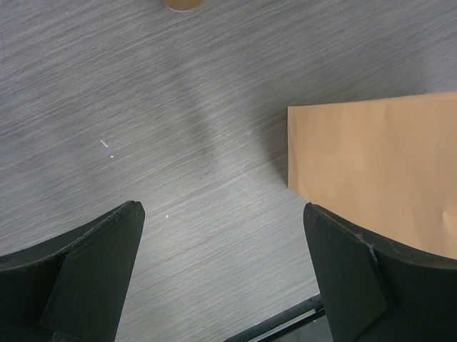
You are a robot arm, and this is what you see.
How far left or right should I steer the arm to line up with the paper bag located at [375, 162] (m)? Looks like 0.107 metres right.
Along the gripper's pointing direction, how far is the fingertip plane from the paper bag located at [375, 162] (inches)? Around 2.0 inches to go.
